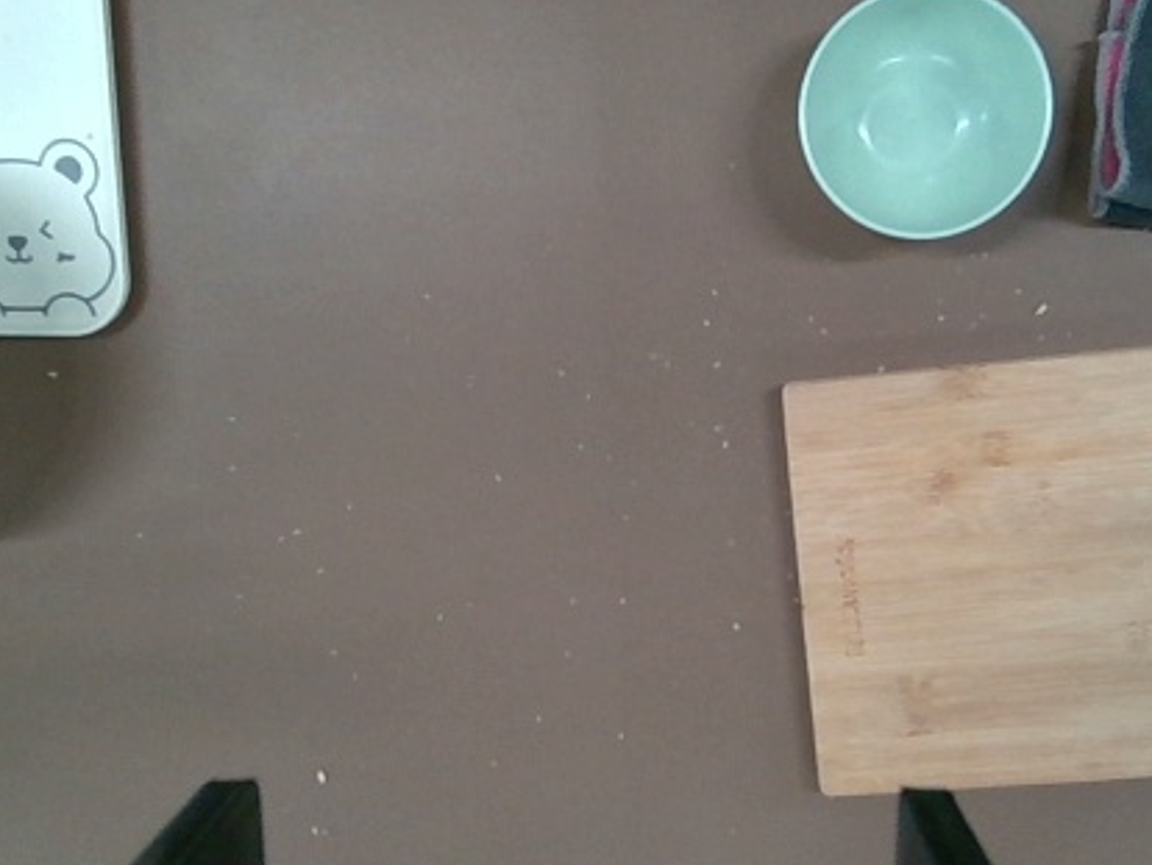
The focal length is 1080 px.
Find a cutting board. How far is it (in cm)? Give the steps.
Position in the image: (1017, 568)
Endpoints: (1101, 353), (1138, 774)
Size in the image = √((1138 − 1101)² + (774 − 353)²) = 423 px
True size ≈ 23.7 cm
Depth = focal length × true size / size in the image = 1080 × 23.7 / 423 = 60.5 cm
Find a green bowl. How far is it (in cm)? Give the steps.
Position in the image: (922, 112)
Endpoints: (800, 111), (1050, 111)
Size in the image = 1050 − 800 = 250 px
True size ≈ 11.9 cm
Depth = focal length × true size / size in the image = 1080 × 11.9 / 250 = 51.4 cm
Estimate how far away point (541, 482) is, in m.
0.615
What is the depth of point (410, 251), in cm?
60.2
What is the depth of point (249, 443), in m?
0.628
